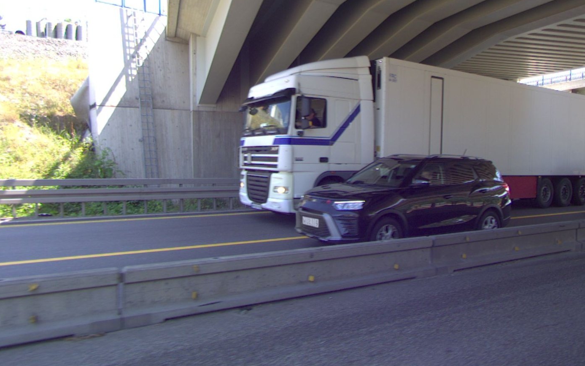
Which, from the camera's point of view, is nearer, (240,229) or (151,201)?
(240,229)

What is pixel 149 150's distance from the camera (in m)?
16.5

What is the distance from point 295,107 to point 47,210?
725cm

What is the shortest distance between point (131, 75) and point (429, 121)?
11.6 meters

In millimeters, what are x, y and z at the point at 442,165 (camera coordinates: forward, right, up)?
(7941, 2852, 317)

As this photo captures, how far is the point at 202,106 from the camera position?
673 inches

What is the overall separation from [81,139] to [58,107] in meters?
2.86

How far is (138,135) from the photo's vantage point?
16.1 meters

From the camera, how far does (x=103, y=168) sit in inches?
570

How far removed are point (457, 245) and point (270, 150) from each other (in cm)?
549

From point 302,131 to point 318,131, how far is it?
39 cm

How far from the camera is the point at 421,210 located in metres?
6.92

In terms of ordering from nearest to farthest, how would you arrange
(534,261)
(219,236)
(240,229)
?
(534,261) → (219,236) → (240,229)

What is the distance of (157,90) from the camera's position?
16.9 metres

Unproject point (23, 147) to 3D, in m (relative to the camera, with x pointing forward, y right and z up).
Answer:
(13.71, -8.99, 1.13)

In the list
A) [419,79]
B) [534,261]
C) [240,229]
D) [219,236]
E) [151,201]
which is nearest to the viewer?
[534,261]

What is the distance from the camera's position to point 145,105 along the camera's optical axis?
647 inches

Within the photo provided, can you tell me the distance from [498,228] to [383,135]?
14.3 feet

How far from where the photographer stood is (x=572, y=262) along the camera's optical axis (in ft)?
21.5

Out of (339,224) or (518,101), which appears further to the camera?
(518,101)

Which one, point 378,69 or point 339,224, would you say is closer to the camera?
point 339,224

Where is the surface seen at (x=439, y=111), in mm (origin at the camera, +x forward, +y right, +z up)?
(11571, 4104, 1913)

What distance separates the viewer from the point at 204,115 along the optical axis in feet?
56.4
